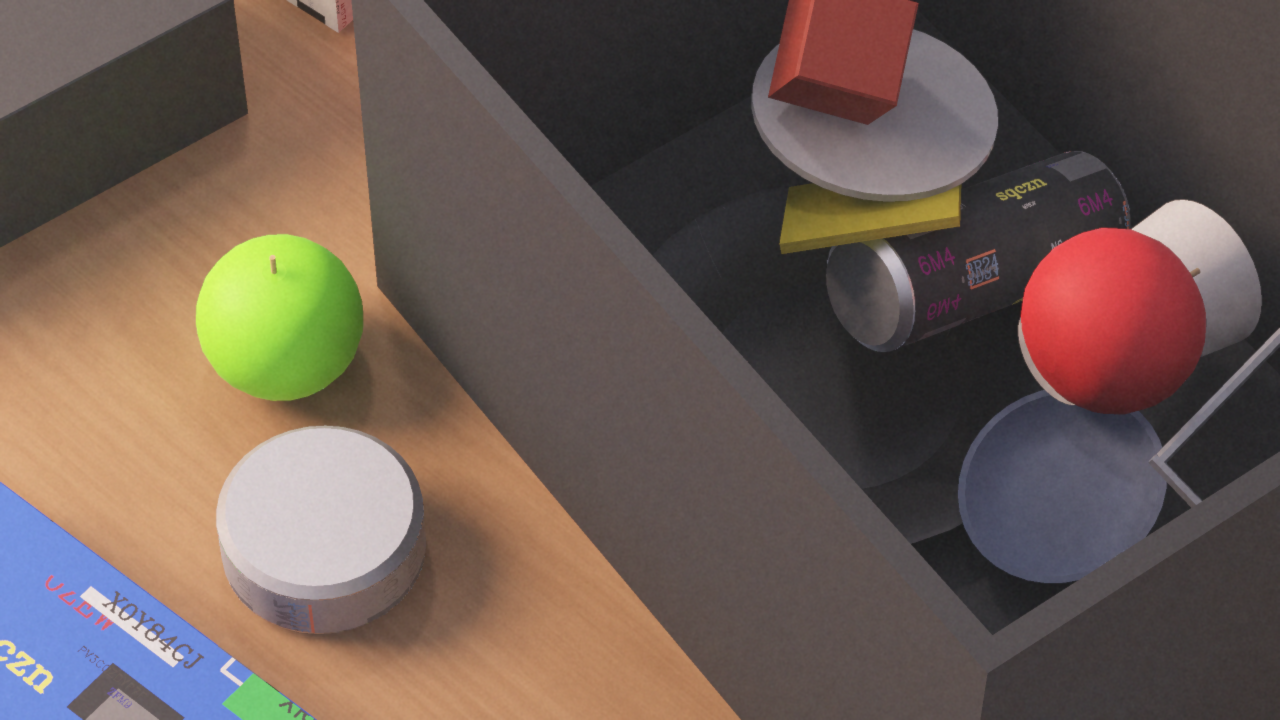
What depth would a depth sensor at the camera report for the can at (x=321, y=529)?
The depth is 1.55m.

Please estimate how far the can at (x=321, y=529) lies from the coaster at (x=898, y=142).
I get 0.29m.

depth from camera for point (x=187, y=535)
Looks like 1.59m.

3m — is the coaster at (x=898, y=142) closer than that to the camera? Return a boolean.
true

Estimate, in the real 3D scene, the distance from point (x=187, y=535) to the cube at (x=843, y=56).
About 0.34m.

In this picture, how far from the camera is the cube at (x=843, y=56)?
Estimated at 1.54m.

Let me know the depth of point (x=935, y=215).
Depth: 1.54m.

